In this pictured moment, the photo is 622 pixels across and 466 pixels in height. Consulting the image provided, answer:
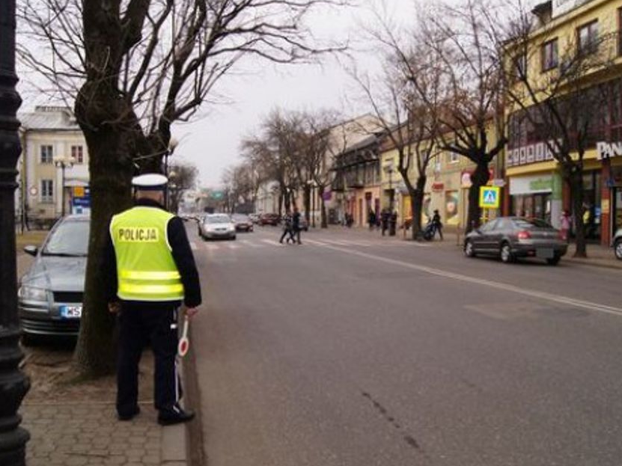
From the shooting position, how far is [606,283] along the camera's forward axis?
15125 mm

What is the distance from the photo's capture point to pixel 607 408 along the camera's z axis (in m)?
5.54

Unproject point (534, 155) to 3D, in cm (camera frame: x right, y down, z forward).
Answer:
(1104, -381, 3421)

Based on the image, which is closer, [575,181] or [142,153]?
[142,153]

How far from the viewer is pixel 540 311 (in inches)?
419

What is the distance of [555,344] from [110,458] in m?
5.50

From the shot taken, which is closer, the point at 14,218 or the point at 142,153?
the point at 14,218

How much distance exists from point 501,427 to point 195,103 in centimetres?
859

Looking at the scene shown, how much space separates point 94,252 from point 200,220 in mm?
39603

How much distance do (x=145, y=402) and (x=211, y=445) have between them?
1.01m

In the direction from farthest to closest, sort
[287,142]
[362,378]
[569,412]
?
[287,142] → [362,378] → [569,412]

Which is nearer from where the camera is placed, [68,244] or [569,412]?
[569,412]

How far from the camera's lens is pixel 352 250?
27762 mm

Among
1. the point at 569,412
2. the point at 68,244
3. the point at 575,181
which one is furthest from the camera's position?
the point at 575,181

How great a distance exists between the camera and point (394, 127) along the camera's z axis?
49752 millimetres

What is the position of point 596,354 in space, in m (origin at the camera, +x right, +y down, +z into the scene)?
(3.10, 1.32, 7.50)

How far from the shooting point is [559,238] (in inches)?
834

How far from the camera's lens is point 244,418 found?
5.74 metres

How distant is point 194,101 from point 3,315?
8.98m

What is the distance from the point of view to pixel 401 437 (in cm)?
509

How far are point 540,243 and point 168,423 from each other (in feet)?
57.8

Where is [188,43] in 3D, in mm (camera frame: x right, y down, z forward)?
(-2112, -3261, 12067)

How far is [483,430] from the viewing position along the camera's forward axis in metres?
5.15
